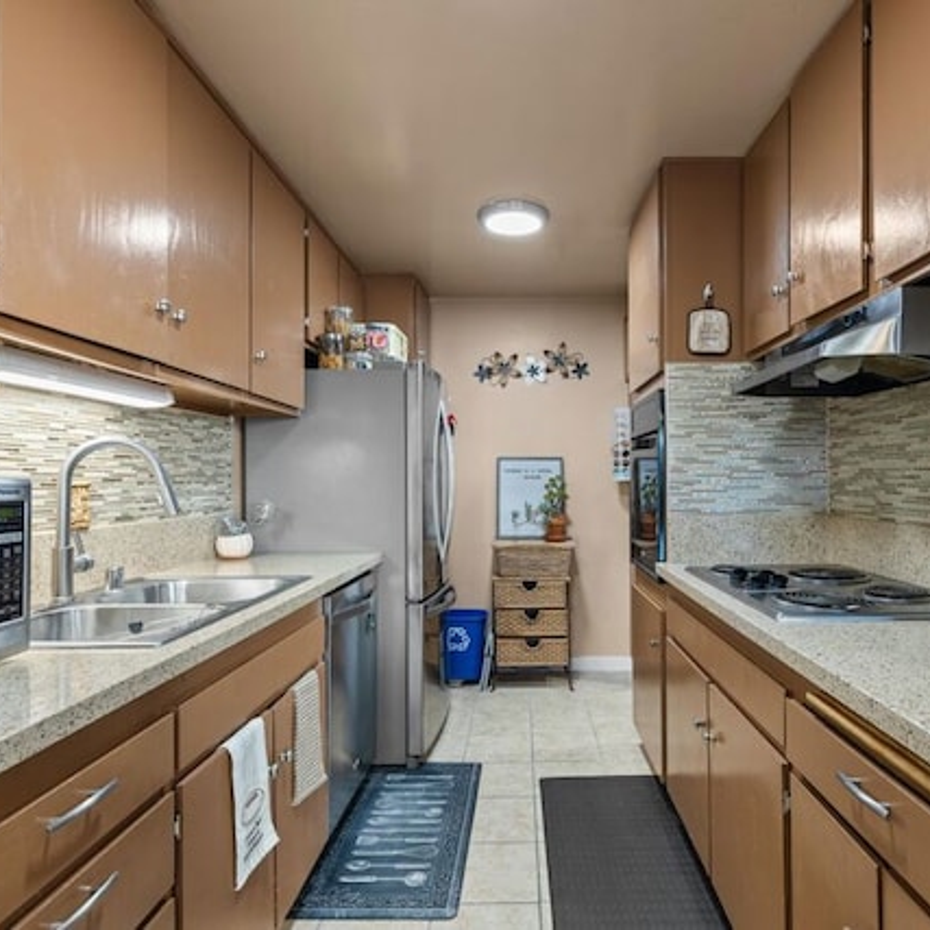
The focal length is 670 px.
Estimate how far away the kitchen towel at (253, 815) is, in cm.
144.1
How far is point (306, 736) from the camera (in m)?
1.85
